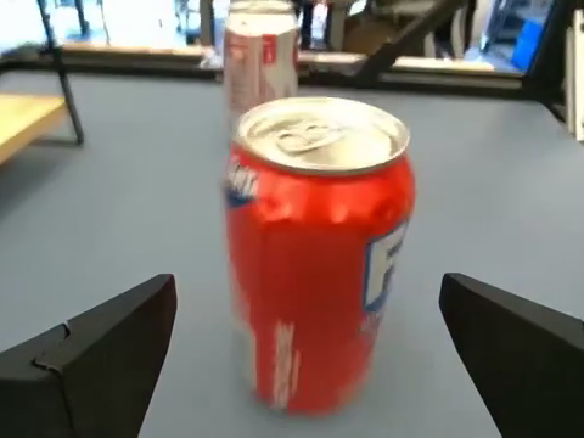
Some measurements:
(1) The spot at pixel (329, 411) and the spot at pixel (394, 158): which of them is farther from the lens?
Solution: The spot at pixel (329, 411)
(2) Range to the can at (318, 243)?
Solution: 115 millimeters
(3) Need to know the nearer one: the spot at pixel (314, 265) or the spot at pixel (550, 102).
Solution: The spot at pixel (314, 265)
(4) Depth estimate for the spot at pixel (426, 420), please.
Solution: 171 millimeters
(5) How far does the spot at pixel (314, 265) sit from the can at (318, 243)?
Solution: 8 millimeters
